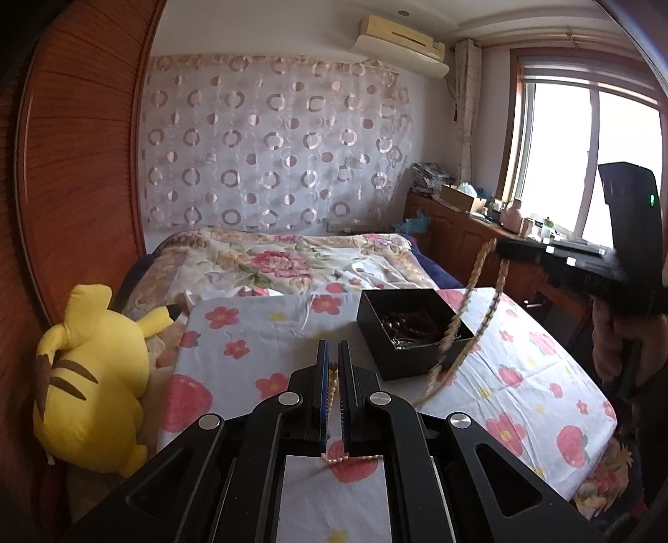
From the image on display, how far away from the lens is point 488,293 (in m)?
0.539

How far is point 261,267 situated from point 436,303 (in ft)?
2.715

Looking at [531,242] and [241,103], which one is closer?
[531,242]

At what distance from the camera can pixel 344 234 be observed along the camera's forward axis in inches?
90.44

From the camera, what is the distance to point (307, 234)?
2230 millimetres

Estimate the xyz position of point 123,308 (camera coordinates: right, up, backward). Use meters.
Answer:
(-0.717, -0.083, -0.658)

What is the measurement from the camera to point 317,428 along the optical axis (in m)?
0.070

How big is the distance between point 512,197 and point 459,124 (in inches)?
31.78

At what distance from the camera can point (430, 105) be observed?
188.3 centimetres

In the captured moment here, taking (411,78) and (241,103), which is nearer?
(241,103)

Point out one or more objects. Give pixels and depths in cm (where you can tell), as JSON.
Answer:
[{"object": "black box", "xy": [401, 359], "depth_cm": 28.1}, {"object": "flowered cloth", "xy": [251, 334], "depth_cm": 34.5}, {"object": "yellow plush toy", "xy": [92, 376]}]

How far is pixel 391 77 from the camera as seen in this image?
1663mm

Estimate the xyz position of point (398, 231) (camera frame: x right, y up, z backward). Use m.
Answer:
(0.537, 0.437, -2.050)

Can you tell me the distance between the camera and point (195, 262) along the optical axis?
98.0 centimetres

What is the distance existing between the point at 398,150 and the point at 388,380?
2232 millimetres

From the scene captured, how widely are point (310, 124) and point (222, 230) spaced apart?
114.4 cm

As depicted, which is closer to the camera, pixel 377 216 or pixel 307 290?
pixel 307 290

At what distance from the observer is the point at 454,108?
6.336 feet
